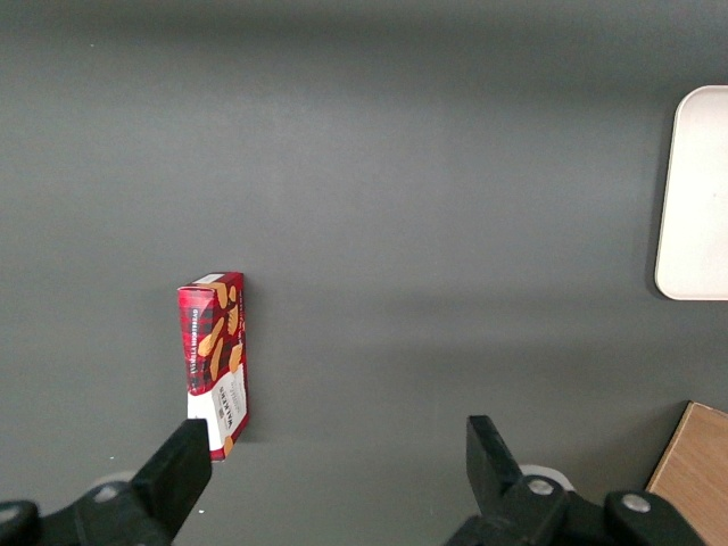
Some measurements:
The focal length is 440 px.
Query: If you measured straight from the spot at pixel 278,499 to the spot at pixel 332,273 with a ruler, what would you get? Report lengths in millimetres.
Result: 322 mm.
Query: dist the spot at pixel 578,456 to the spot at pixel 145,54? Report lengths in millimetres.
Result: 751 mm.
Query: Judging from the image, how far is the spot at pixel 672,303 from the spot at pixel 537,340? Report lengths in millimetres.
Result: 183 mm.
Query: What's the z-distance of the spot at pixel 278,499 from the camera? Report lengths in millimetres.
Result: 601 mm.
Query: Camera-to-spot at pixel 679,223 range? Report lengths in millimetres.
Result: 551 mm.
